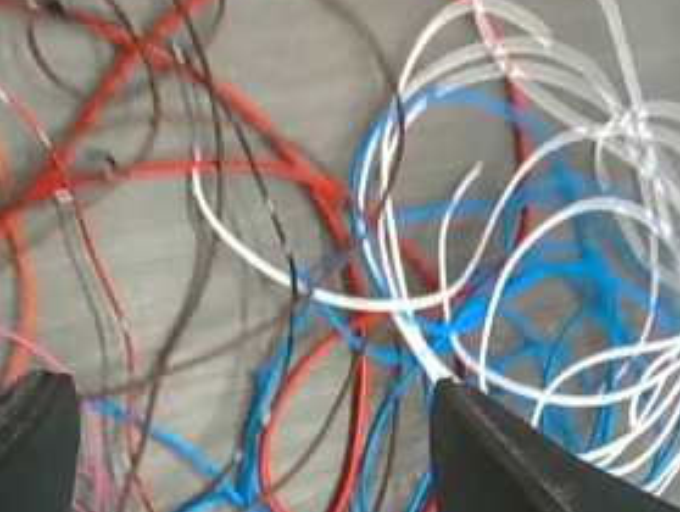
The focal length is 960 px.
Let me know the depth of the spot at pixel (x=274, y=435). Give it in centimetres.
Relative to the camera, the spot at pixel (x=274, y=435) sits at a depth of 27.6 centimetres.
Assess if the spot at pixel (x=115, y=347) is at a larger distance from the camera than the spot at pixel (x=566, y=479).
Yes.
dist the spot at pixel (x=274, y=435) to the spot at pixel (x=115, y=347)? Give it in centimetres.
distance from the spot at pixel (x=274, y=435) to the spot at pixel (x=115, y=347) is roughly 5.5 centimetres
Q: distance between the spot at pixel (x=179, y=45) and the spot at pixel (x=542, y=174)? Give it in centimetres.
The distance from the spot at pixel (x=179, y=45) to the spot at pixel (x=542, y=174) is 14.1 centimetres.
